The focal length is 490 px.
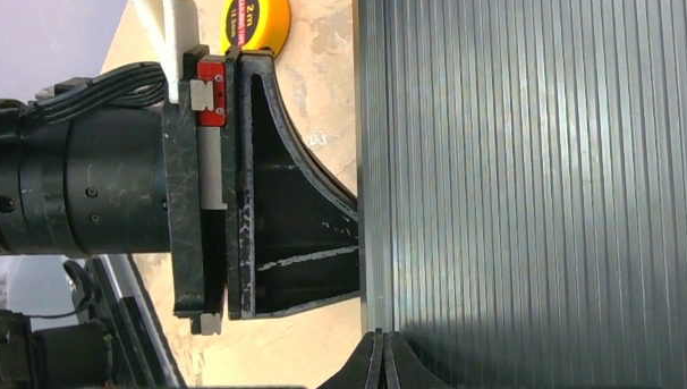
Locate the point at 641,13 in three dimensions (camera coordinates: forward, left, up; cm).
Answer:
(11.2, -7.1, 4.3)

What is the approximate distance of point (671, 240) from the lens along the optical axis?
103mm

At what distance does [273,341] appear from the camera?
0.348 meters

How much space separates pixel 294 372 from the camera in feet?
1.086

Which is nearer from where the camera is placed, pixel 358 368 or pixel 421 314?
pixel 358 368

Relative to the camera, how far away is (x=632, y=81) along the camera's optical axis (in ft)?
0.368

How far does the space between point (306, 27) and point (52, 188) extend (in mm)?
215

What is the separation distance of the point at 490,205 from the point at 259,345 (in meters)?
0.268

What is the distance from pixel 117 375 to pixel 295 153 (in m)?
0.397

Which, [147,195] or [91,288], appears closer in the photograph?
[147,195]

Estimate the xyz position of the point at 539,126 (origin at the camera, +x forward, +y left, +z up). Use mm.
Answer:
(126, -52, 18)

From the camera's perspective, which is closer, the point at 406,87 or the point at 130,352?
the point at 406,87

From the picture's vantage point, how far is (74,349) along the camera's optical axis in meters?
0.467

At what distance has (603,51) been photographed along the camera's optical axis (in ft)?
0.382

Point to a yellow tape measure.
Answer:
(255,18)

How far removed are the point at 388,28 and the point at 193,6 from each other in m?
0.062

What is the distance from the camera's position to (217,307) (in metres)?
0.181

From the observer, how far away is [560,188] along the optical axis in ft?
0.399
